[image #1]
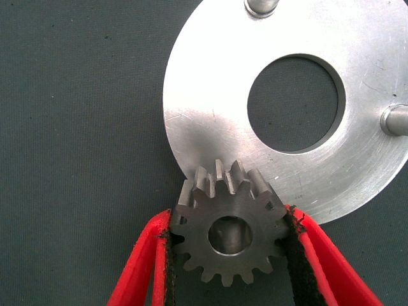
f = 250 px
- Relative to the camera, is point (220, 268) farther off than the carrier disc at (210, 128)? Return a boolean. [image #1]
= False
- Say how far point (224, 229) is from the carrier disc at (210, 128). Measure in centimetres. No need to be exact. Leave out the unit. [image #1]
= 5
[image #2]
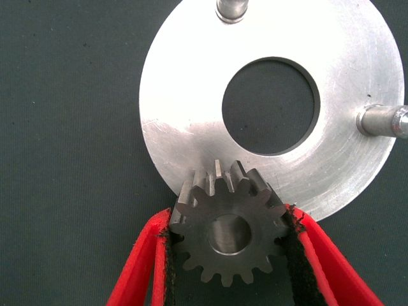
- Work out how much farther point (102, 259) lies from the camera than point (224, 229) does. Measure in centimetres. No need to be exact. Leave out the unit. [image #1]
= 6
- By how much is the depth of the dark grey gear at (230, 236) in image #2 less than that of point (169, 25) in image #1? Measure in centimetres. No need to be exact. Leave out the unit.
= 3
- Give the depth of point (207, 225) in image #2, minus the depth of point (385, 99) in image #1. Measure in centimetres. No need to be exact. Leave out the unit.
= -4
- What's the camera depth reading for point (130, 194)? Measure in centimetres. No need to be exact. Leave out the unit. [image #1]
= 14
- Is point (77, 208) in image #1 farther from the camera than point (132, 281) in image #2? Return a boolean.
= True
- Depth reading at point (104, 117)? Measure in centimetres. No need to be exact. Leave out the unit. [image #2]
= 13
